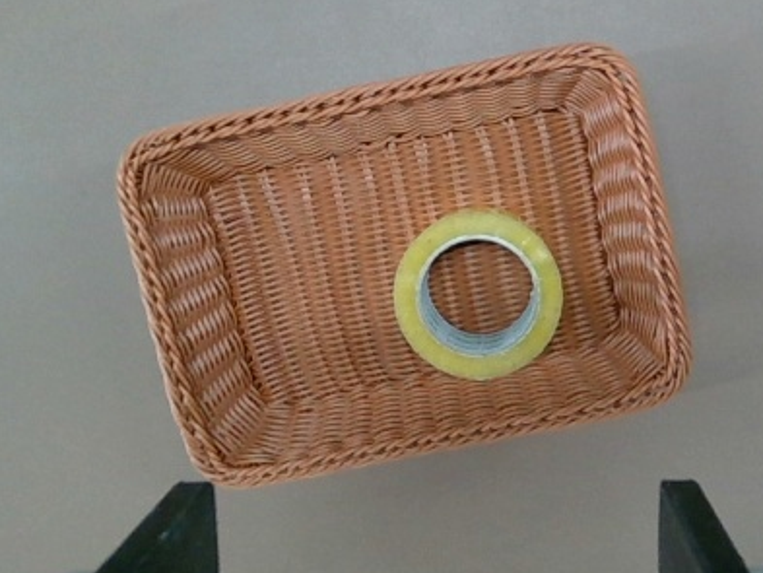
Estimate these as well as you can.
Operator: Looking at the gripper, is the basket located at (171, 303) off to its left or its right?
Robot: Should be left.
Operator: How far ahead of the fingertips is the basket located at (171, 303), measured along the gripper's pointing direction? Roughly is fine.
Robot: About 33 cm, forward only.
